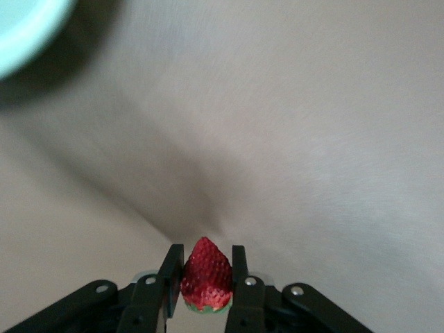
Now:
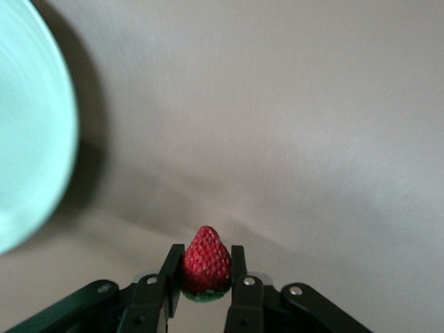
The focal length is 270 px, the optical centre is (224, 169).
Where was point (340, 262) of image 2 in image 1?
[336, 228]
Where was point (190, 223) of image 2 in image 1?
[185, 132]
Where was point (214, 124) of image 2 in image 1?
[245, 21]
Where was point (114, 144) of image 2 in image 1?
[125, 11]
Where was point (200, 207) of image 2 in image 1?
[201, 117]
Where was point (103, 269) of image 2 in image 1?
[73, 157]
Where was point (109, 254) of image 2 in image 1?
[84, 141]
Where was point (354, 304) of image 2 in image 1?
[335, 279]
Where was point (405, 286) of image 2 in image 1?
[396, 275]
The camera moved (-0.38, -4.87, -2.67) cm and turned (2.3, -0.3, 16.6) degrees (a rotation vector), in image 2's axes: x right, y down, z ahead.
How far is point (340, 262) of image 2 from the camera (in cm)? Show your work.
In image 1: (336, 228)
Lens distortion: small
With the camera's turn undone = (336, 228) rotated by (-2.3, 0.3, -16.6) degrees = (352, 204)
Disparity in y = 204 - 262 = -58 px
Pixels from centre = 204 - 169 = 35 px
Depth = (focal length * move down - pixels from centre * move ahead) / disparity = (270 * (-4.87) - 35 * (-2.67)) / (-58) = (-1314.9 - (-93.45)) / (-58) = -1221.45 / (-58) = 21.1 cm
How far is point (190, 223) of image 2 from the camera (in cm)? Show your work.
In image 1: (185, 132)
Lens distortion: small
With the camera's turn undone = (185, 132) rotated by (-2.3, 0.3, -16.6) degrees = (179, 155)
Disparity in y = 155 - 223 = -68 px
Pixels from centre = 155 - 169 = -14 px
Depth = (focal length * move down - pixels from centre * move ahead) / disparity = (270 * (-4.87) - (-14) * (-2.67)) / (-68) = (-1314.9 - 37.38) / (-68) = -1352.28 / (-68) = 19.9 cm
